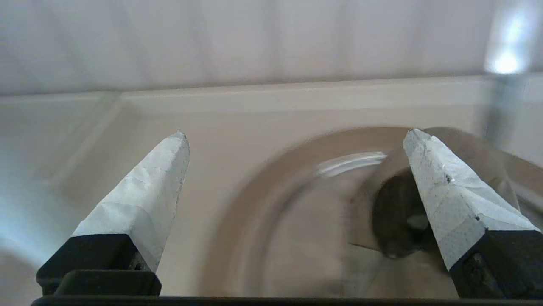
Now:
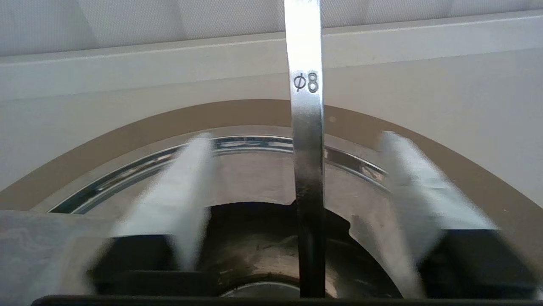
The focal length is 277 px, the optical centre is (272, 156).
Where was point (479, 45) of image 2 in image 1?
out of view
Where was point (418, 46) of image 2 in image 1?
out of view
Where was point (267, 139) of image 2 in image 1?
moved
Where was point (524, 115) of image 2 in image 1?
out of view
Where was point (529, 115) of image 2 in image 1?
out of view
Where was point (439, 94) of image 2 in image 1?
out of view
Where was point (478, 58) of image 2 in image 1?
out of view
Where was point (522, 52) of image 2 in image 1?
out of view
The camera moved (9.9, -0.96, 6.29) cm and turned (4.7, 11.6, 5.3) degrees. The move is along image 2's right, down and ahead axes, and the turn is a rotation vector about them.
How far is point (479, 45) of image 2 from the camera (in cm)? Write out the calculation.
Same point in image 1: out of view, so can't triangulate
Depth by eye ≈ 25.6 cm
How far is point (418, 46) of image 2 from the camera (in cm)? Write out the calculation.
Same point in image 1: out of view, so can't triangulate
Depth by eye ≈ 25.0 cm
